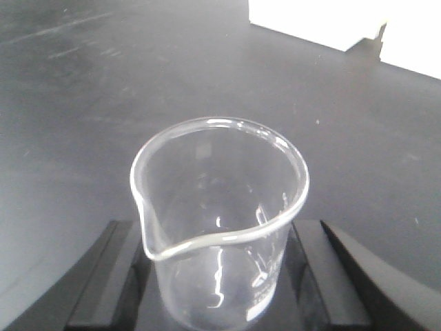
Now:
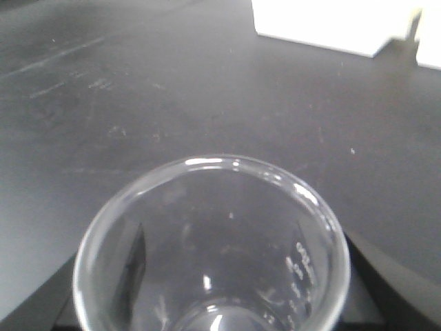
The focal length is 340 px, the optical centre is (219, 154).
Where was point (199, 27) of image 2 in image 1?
[199, 12]
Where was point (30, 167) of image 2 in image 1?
[55, 113]
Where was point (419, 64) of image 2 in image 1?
[381, 61]
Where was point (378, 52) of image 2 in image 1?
[350, 48]
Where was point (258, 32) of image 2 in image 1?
[251, 21]
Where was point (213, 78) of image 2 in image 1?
[210, 57]
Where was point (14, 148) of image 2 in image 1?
[39, 98]
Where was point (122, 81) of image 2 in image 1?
[130, 51]
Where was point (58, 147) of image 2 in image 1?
[77, 100]
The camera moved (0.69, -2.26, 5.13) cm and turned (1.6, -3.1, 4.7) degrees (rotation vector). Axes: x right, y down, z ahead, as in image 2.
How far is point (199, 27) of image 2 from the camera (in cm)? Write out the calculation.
Same point in image 1: (199, 12)
Lens distortion: small
Without the rotation = (199, 12) rotated by (-1.6, 3.1, -4.7) degrees = (207, 25)
Parallax in x = 207 - 199 = 8 px, too small to triangulate
Depth by eye ≈ 39.8 cm
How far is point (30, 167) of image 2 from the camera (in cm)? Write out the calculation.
Same point in image 1: (55, 113)
Lens distortion: small
Without the rotation = (55, 113) rotated by (-1.6, 3.1, -4.7) degrees = (75, 136)
Parallax in x = 75 - 30 = 45 px
Pixels from centre = 75 - 219 = -144 px
Depth = (focal length · move right - pixels from centre · move ahead) / parallax = (340 · 0.69 - (-144) · 5.13) / 45 = (234.6 - (-738.72)) / 45 = 973.32 / 45 = 21.6 cm
